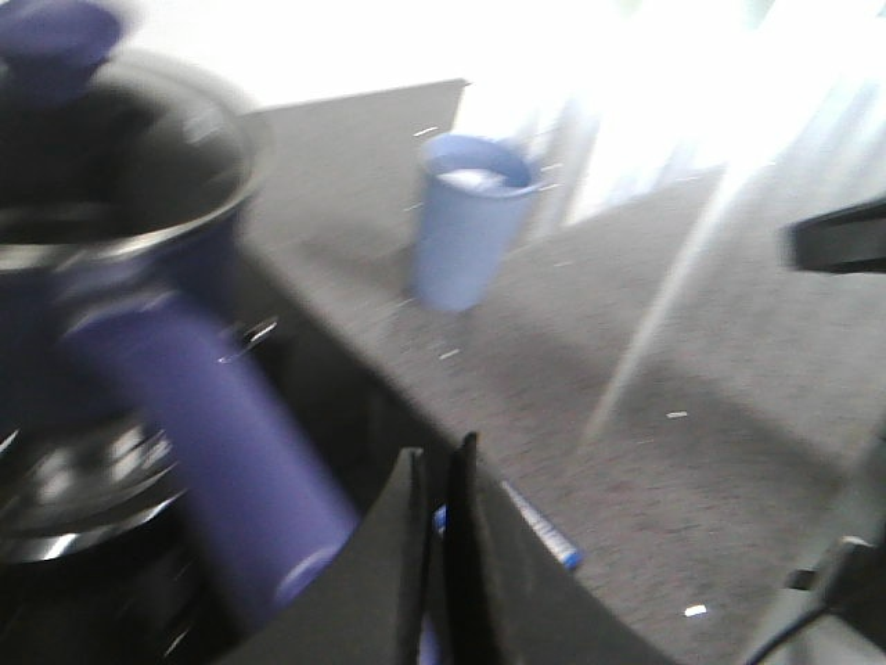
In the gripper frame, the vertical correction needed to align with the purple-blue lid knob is 0.073 m up.
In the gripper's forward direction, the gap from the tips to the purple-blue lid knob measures 0.175 m.
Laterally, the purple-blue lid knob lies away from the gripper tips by 0.139 m left.
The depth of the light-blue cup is 0.443 m.
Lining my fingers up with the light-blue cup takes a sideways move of 0.021 m right.
